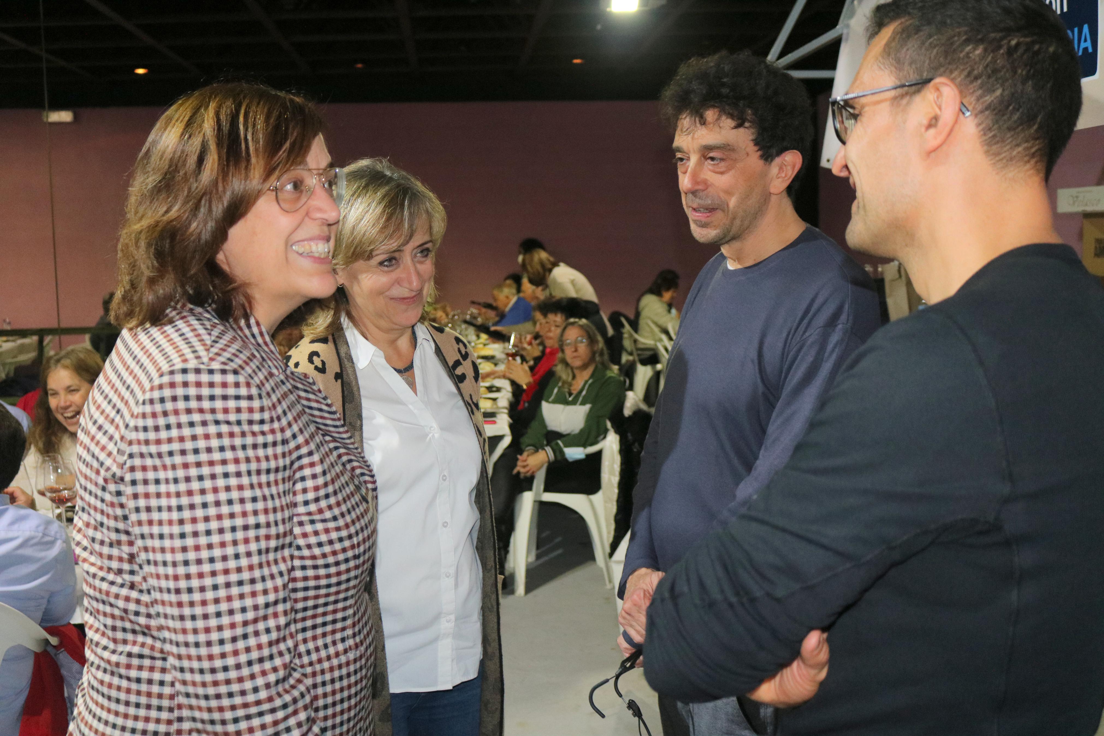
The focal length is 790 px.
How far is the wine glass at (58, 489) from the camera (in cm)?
235.7
